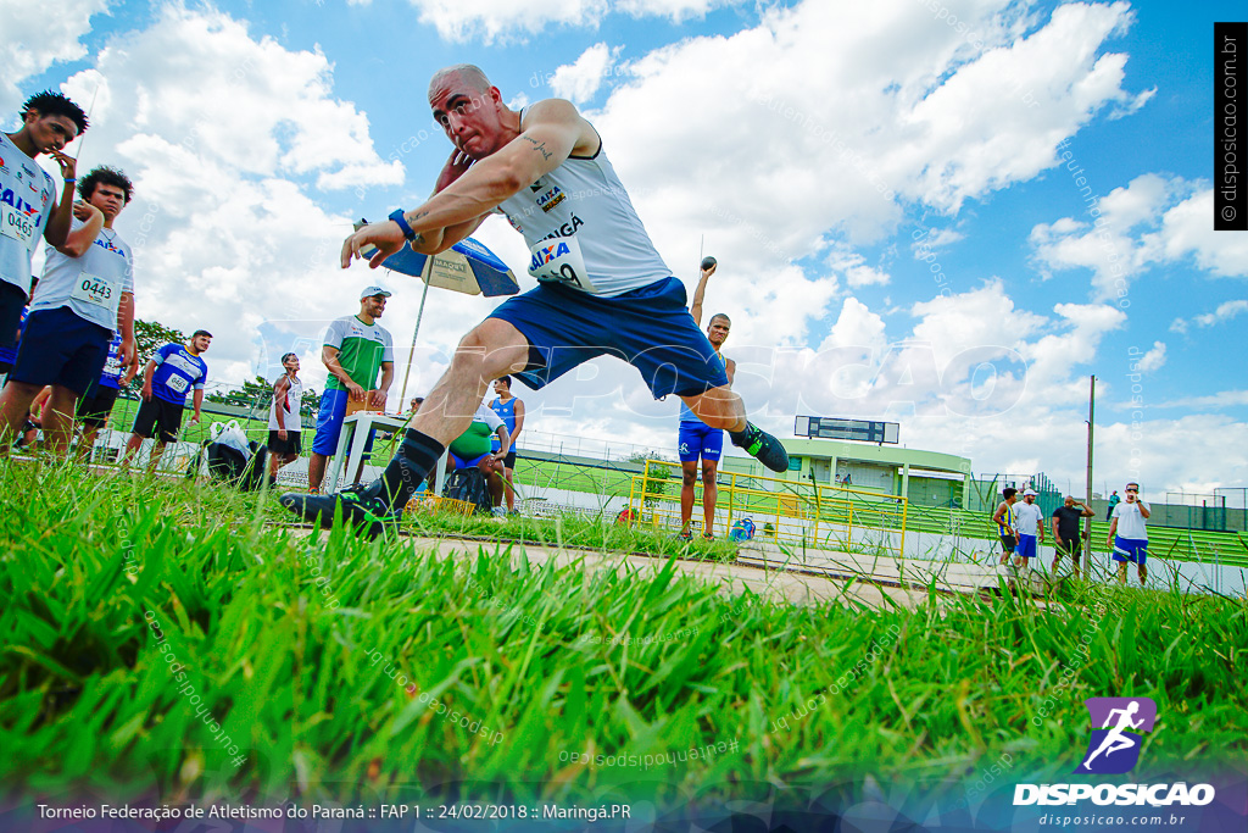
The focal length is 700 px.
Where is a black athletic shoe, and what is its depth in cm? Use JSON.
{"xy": [352, 510], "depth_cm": 180.6}
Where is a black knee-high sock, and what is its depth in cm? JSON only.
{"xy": [408, 468], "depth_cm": 190.4}
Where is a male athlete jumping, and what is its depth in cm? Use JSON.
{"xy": [566, 298], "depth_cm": 225.4}
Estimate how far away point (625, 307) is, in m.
2.284
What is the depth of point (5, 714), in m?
0.817
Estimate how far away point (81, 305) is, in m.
2.797
